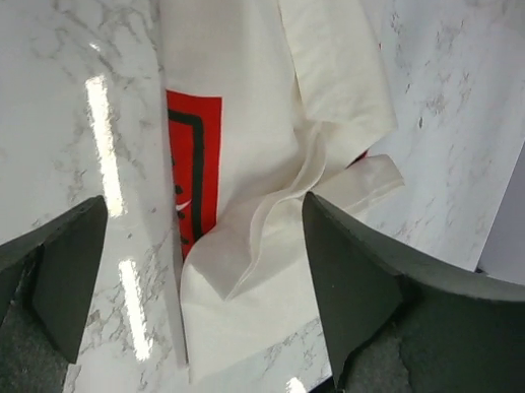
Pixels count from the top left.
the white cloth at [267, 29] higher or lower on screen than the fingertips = higher
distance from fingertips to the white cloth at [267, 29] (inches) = 6
